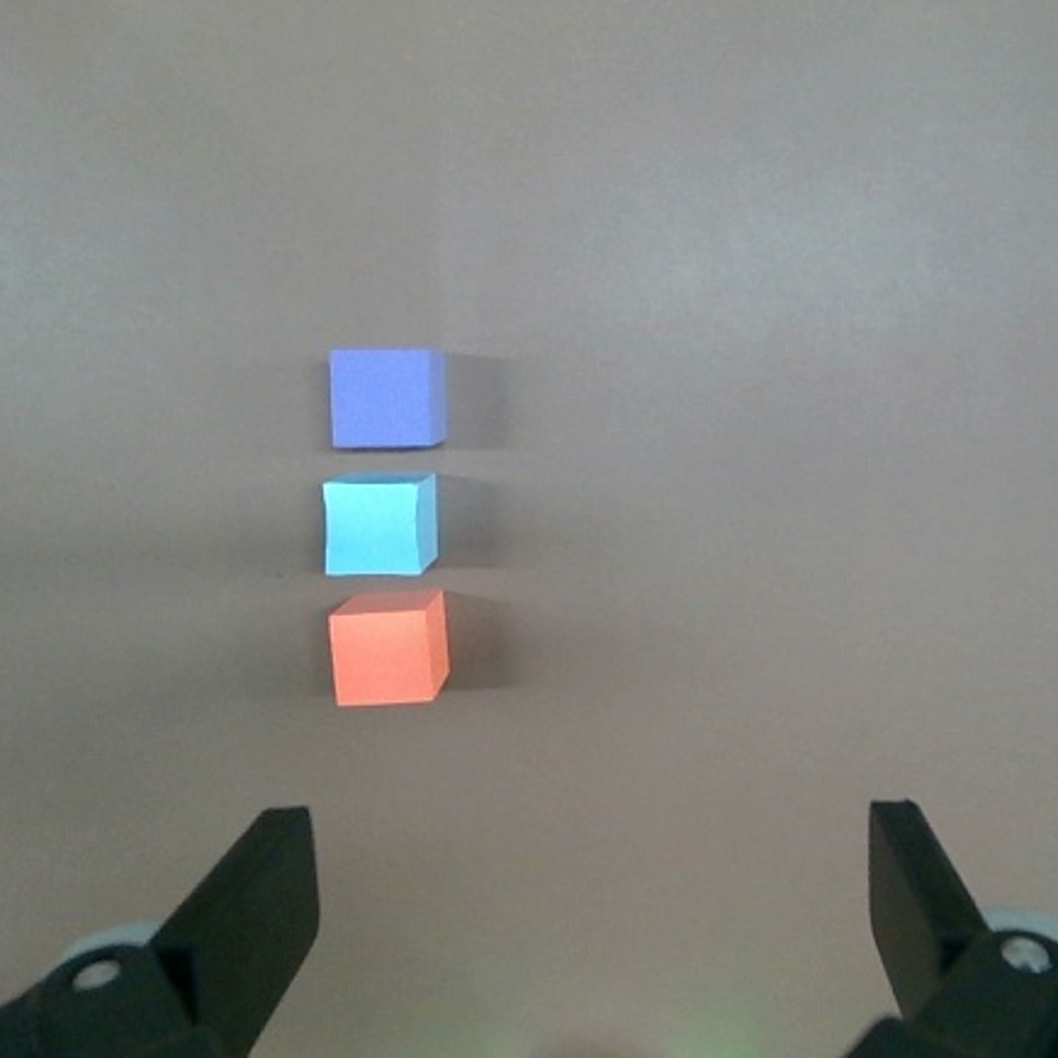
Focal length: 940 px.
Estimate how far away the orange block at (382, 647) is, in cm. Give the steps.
Physical size ≈ 7.3 cm
Opposite edges: (330, 651), (447, 644)
Size in the image = sqrt((447 - 330)^2 + (651 - 644)^2) = 117 px
Depth = focal length * physical size / size in the image = 940 * 7.3 / 117 = 58.6 cm
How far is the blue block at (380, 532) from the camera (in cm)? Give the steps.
Physical size ≈ 6.1 cm
Opposite edges: (380, 475), (380, 572)
Size in the image = 572 - 475 = 97 px
Depth = focal length * physical size / size in the image = 940 * 6.1 / 97 = 59.1 cm
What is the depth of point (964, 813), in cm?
68.9
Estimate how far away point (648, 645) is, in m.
0.667
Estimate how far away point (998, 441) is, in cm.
65.5
